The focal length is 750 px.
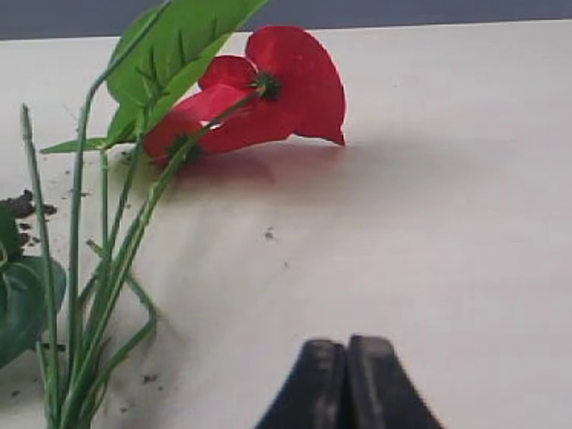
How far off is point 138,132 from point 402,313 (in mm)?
173

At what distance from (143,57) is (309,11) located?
2.264 feet

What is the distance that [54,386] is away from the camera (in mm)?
321

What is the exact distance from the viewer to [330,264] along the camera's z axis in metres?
0.42

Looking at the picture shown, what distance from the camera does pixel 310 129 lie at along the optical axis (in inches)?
19.38

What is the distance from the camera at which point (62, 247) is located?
1.456ft

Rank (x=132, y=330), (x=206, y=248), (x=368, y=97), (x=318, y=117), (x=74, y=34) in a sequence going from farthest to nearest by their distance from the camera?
(x=74, y=34), (x=368, y=97), (x=318, y=117), (x=206, y=248), (x=132, y=330)

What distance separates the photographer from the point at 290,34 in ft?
1.51

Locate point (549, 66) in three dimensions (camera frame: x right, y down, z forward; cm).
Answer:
(22.0, -12.4, 61.4)

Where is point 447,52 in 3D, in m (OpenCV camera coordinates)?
(0.139, -0.140, 0.640)

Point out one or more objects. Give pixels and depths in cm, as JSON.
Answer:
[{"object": "red flower", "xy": [269, 91], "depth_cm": 47.5}]

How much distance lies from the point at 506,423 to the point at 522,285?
9.3 centimetres

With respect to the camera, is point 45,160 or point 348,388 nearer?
point 348,388

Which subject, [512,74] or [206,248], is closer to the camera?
[206,248]

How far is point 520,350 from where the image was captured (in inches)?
14.35

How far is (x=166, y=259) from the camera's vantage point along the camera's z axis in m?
0.43

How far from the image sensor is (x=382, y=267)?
0.42 meters

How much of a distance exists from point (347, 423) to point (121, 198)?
360mm
